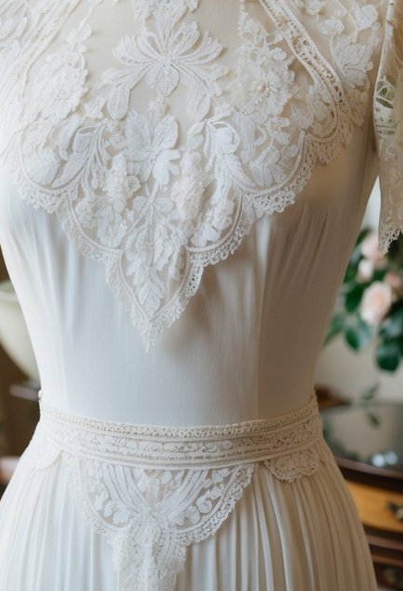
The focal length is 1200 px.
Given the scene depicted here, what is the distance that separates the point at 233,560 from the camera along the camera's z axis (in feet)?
4.18

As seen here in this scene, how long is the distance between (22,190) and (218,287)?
0.78 feet

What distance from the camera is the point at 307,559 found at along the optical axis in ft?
4.30

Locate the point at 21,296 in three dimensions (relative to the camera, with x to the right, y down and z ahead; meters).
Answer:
(-0.21, 0.00, 1.39)

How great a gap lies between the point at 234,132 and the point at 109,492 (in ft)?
1.33

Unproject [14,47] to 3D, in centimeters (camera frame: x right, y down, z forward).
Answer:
(-22, -29, 137)

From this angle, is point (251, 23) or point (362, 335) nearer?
point (251, 23)

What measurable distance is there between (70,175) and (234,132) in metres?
0.18

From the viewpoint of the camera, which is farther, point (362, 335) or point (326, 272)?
point (362, 335)

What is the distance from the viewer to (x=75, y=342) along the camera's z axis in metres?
1.32

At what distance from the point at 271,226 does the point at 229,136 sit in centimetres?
10

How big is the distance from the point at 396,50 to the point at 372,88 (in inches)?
2.0

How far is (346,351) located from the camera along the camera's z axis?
3.12 meters

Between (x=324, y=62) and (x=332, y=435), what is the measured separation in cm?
143

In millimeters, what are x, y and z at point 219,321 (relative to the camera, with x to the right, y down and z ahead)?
(18, 28, 1271)

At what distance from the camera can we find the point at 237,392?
1290 millimetres

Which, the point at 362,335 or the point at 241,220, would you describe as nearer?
the point at 241,220

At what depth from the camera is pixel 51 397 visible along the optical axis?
1387mm

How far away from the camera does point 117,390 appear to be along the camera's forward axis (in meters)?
1.30

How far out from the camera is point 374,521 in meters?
2.40

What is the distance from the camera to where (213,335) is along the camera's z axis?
1272mm
